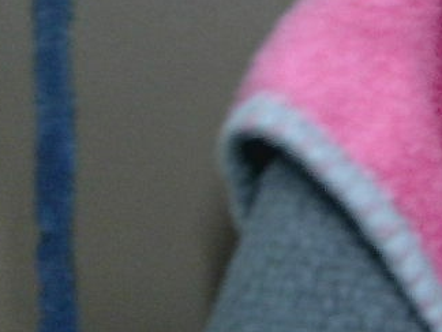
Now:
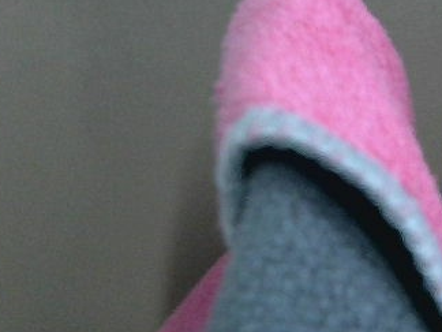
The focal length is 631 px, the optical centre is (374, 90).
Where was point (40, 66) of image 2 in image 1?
out of view
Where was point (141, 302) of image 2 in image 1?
out of view
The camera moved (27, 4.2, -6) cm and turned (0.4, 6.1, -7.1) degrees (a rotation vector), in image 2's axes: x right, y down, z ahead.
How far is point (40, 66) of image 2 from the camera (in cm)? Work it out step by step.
Same point in image 1: out of view, so can't triangulate
Depth by eye ~ 22.2 cm
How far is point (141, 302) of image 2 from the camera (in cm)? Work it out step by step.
Same point in image 1: out of view, so can't triangulate
Depth by eye ~ 23.3 cm
